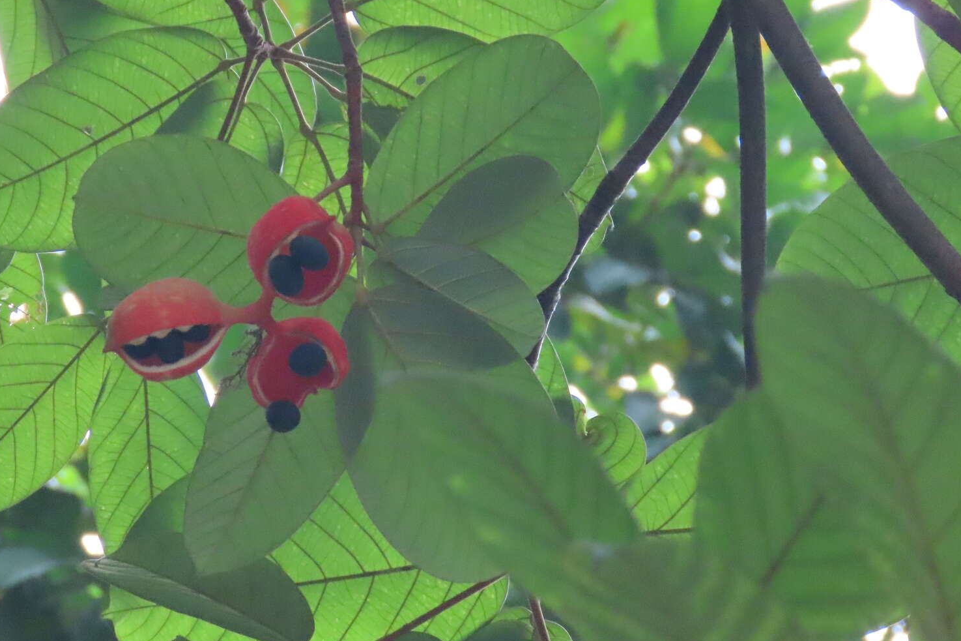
Depth to the red seed pod near (x=167, y=328), please.
About 25.0 inches.
Depth ordering question: the cluster of red pods near (x=285, y=345) in front of the thin twig near (x=750, y=173) relative to the camera?
Yes.
Along the viewing direction, how far away is the spot at (x=18, y=29)?
About 36.8 inches.
Am I right that the spot at (x=518, y=482) is closer to the camera than the spot at (x=489, y=184), or not?
Yes.
